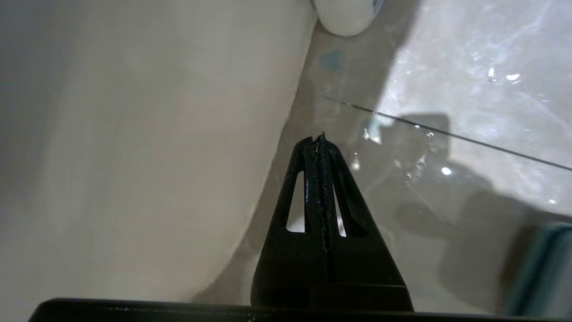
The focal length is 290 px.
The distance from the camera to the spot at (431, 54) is 9 in.
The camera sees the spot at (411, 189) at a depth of 10 in.
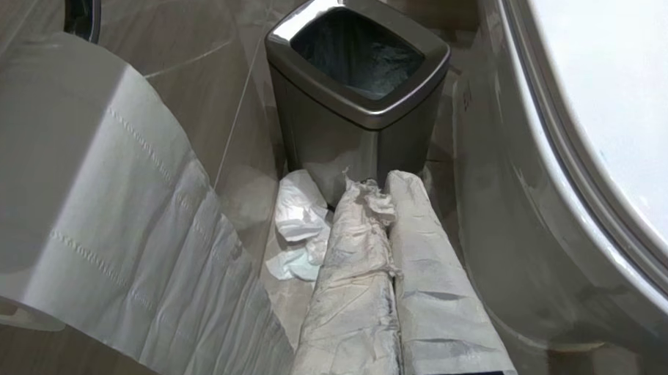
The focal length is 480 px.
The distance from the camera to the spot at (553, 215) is 16 in.
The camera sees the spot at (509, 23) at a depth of 19 in.
